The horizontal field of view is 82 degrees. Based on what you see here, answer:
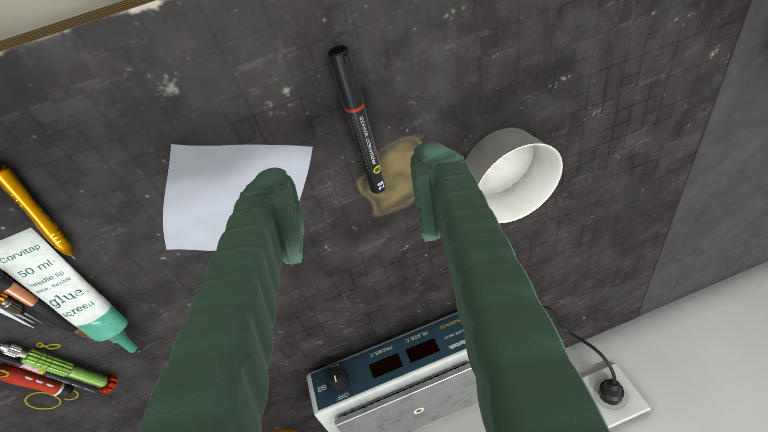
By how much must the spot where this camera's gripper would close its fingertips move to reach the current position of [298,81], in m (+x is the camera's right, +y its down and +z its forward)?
(-0.049, -0.090, 0.098)

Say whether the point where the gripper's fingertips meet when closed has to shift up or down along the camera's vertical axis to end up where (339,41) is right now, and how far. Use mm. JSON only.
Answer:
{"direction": "up", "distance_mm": 116}

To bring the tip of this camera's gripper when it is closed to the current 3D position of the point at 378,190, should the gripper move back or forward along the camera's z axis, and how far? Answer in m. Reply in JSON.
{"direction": "forward", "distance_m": 0.171}

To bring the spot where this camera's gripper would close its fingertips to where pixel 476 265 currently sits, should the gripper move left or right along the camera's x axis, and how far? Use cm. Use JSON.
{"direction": "right", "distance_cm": 4.1}

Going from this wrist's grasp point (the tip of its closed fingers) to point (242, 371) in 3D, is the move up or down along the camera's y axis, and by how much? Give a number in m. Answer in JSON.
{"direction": "down", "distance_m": 0.048}

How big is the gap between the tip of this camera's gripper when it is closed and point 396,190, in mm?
199

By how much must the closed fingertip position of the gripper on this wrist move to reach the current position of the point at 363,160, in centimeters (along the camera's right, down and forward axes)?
(-0.3, -3.7, 14.8)

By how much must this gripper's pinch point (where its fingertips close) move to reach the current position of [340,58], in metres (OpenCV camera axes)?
(-0.016, -0.101, 0.081)

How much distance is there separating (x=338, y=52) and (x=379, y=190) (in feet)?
0.434

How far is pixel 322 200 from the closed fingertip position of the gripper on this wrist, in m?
0.182

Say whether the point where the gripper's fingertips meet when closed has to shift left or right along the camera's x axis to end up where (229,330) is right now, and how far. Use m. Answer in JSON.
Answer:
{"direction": "left", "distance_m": 0.025}

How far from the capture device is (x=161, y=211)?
36.5 cm

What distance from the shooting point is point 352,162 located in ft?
1.291

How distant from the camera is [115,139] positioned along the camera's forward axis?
31.7 cm

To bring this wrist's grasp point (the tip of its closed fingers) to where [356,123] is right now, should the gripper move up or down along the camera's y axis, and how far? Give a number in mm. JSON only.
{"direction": "up", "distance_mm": 63}

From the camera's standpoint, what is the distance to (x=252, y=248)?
15.8 centimetres

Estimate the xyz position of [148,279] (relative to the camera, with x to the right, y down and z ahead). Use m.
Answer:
(-0.216, 0.058, 0.406)

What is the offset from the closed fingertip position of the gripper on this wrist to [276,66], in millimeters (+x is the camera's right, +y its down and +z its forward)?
(-63, -97, 86)

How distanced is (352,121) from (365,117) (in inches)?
0.43
